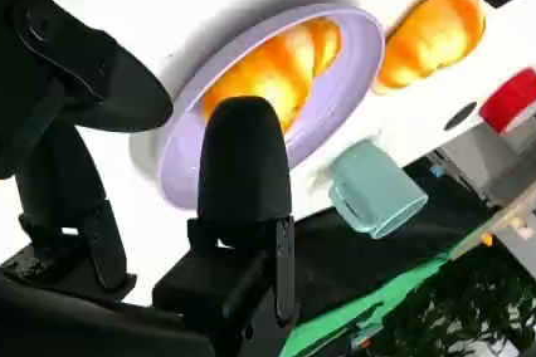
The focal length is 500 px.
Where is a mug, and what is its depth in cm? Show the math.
Pixel: (371, 192)
Endpoints: (339, 159), (402, 224)
Apparent size = √((402 - 339)² + (224 - 159)²) = 91 px
Physical size ≈ 10.4 cm
Depth = focal length × physical size / apparent size = 500 × 10.4 / 91 = 57.1 cm
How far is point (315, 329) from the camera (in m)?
1.014
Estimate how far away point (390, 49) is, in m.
0.394
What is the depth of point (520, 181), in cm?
203.9
